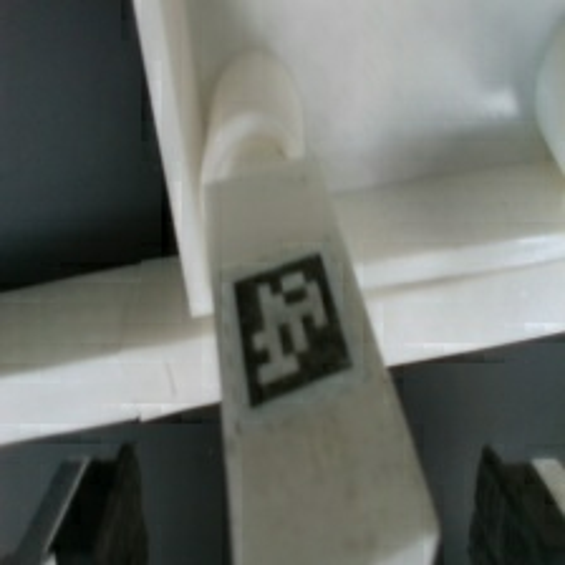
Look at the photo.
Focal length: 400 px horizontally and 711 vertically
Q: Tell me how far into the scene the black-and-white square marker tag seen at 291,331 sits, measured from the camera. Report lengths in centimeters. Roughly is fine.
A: 8 cm
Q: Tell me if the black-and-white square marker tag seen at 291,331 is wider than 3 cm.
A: no
